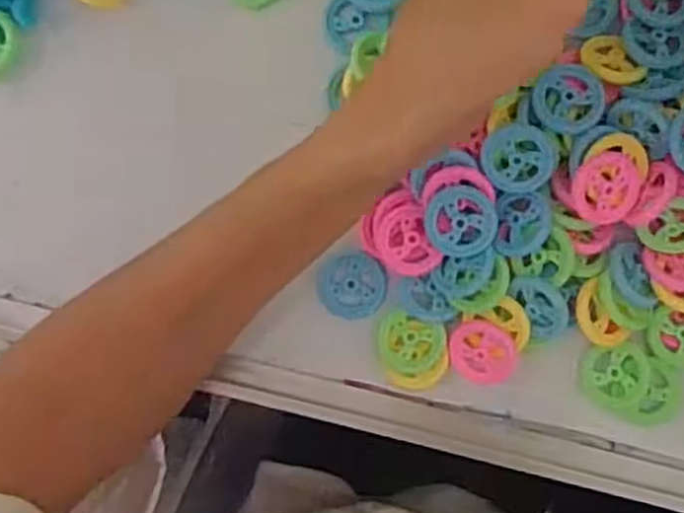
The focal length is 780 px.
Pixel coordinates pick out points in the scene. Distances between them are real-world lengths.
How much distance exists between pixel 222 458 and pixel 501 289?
1.136 feet

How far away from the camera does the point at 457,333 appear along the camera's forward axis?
33.6 centimetres

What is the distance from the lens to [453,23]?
23.9cm

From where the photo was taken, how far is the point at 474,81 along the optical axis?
0.24m

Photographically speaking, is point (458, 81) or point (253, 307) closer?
point (458, 81)

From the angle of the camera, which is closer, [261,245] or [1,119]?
[261,245]

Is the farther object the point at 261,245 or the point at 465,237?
the point at 465,237

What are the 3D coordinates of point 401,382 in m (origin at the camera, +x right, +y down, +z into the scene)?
(0.027, 0.055, 0.341)

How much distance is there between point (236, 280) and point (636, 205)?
6.30 inches

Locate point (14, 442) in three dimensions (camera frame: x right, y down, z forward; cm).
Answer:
(-11.9, 6.9, 31.6)

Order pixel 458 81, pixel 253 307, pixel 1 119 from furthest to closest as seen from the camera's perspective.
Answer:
pixel 1 119 → pixel 253 307 → pixel 458 81

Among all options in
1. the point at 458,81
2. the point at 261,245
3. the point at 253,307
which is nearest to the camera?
the point at 458,81

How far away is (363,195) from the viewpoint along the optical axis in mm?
273

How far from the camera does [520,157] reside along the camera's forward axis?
30.7 centimetres

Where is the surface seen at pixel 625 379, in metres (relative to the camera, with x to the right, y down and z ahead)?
(0.121, 0.053, 0.321)

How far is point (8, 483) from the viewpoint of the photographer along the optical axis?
31.9cm

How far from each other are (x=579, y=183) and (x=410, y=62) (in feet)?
0.32

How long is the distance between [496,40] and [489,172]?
0.09m

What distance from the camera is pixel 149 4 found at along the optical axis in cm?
39.3

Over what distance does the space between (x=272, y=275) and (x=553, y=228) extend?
11.4cm

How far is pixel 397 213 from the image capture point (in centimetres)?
33.3

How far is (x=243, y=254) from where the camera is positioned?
28.2cm

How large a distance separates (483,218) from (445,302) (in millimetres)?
42
